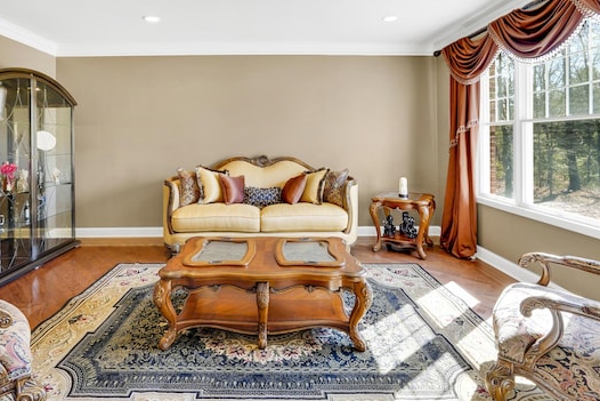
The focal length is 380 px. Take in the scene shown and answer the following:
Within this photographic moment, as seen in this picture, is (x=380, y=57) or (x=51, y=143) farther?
(x=380, y=57)

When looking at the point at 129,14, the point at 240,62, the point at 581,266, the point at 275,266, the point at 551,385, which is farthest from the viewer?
the point at 240,62

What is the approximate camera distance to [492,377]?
1552 millimetres

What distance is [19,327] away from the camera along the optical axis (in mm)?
1484

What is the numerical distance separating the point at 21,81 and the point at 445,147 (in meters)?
4.79

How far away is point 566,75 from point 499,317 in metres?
2.40

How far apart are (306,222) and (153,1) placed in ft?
8.34

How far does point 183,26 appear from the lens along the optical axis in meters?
4.03

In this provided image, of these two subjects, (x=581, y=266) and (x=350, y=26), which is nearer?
(x=581, y=266)

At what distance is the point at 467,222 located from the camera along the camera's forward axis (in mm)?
4251

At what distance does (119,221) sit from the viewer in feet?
15.9

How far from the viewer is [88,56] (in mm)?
4681

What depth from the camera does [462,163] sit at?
4270 mm

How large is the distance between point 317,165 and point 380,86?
4.26 feet

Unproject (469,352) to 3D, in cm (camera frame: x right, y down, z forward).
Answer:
(98, 88, 224)

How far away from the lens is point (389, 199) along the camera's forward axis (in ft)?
14.4

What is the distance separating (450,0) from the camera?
3.51m

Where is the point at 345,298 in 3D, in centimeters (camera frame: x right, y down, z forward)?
(36, 79, 304)

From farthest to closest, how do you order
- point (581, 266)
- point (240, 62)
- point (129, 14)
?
point (240, 62), point (129, 14), point (581, 266)

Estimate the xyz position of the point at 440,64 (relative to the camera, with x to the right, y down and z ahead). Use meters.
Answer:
(1.77, -1.71, 4.89)

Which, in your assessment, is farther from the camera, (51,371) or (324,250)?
(324,250)

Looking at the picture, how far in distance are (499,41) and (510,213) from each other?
1.57 metres

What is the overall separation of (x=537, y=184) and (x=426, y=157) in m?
1.70
